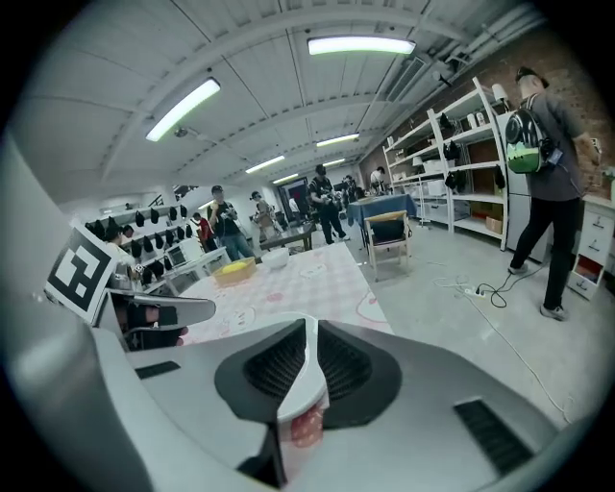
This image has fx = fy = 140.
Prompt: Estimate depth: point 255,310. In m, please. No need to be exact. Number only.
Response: 0.29

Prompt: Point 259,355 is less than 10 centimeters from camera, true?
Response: Yes.

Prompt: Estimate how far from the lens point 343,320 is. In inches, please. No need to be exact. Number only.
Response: 8

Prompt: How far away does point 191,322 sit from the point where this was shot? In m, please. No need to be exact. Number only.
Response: 0.13

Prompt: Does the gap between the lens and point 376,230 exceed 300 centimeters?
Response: No.

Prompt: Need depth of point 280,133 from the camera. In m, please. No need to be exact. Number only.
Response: 3.02

